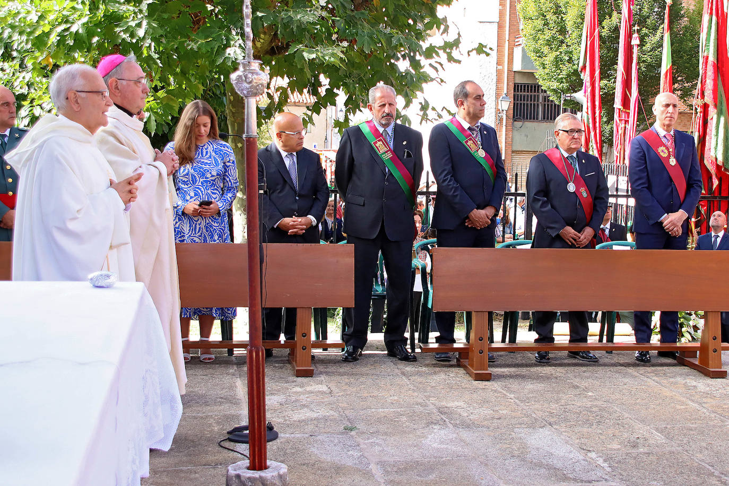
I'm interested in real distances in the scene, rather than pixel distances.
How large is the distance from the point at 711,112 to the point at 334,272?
688 centimetres

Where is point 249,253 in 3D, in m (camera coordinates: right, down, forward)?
(-0.46, 0.04, 3.00)

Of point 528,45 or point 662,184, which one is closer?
point 662,184

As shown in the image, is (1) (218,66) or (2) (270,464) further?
(1) (218,66)

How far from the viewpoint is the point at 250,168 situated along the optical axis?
9.67 ft

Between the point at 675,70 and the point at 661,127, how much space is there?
24066 mm

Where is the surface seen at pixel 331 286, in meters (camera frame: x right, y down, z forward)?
(-0.25, 0.33, 5.59)

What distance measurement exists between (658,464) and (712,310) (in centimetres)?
261

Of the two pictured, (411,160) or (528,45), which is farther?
(528,45)

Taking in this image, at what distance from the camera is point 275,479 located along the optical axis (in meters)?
2.97

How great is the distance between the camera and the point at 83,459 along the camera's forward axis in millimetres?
1143

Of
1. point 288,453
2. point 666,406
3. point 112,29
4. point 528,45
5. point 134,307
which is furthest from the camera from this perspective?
point 528,45

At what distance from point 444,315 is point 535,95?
102 feet

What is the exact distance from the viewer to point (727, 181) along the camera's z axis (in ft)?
32.8

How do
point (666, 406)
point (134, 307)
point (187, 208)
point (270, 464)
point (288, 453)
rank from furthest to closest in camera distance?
point (187, 208)
point (666, 406)
point (288, 453)
point (270, 464)
point (134, 307)

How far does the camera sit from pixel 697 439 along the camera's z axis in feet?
13.0

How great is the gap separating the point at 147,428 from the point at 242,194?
6421 millimetres

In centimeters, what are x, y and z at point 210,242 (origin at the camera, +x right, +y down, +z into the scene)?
(-122, -1, 589)

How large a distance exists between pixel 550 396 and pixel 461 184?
1904mm

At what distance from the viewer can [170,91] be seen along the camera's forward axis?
27.5ft

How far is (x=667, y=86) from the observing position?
11.5 m

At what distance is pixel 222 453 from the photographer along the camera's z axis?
143 inches

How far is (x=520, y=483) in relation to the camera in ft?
10.7
